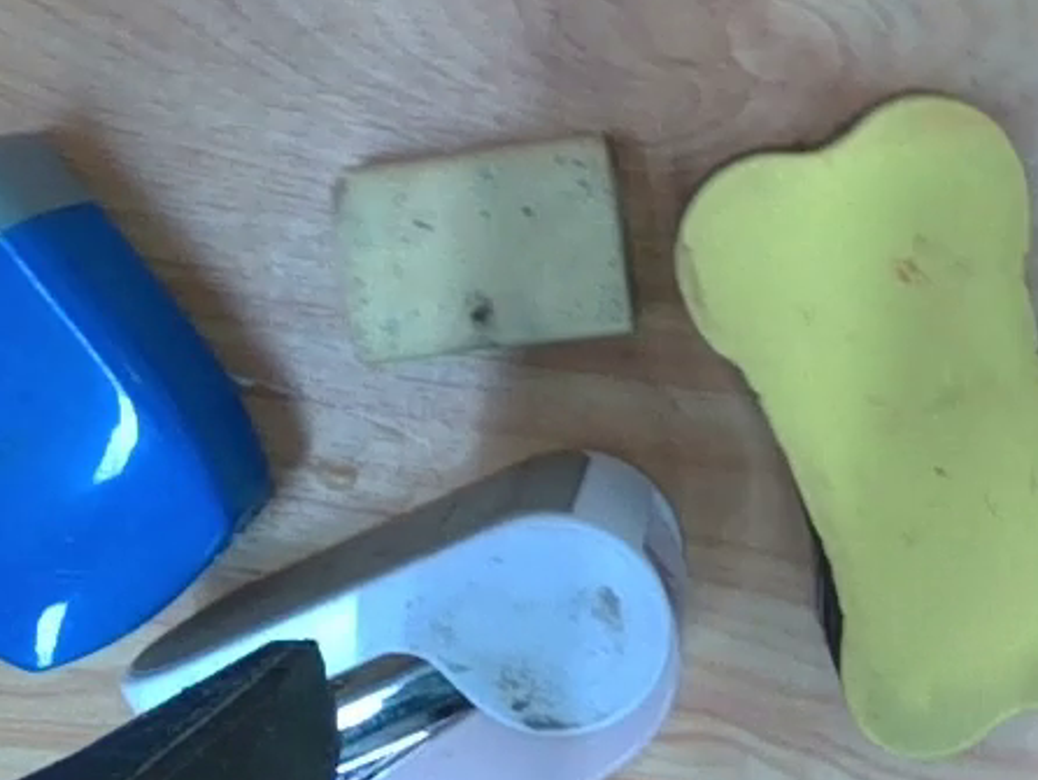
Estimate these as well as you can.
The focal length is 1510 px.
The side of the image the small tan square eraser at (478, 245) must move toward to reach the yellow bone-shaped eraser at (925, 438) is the right.
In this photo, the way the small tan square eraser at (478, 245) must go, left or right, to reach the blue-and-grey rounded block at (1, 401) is left.
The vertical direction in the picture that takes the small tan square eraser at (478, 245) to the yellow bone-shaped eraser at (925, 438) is down.
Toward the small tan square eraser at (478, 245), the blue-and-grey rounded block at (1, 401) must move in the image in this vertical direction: up.
